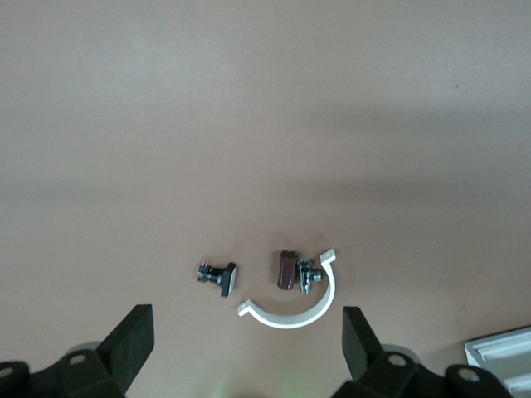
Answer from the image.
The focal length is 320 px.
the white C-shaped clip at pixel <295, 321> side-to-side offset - 6 cm right
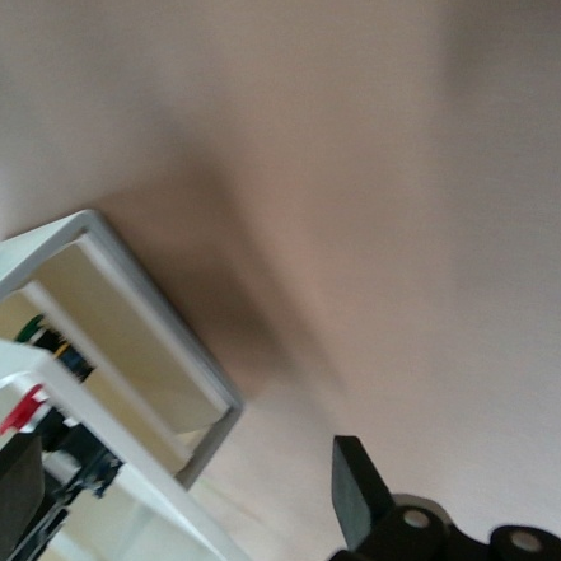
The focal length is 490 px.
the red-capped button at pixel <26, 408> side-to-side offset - 11 cm left
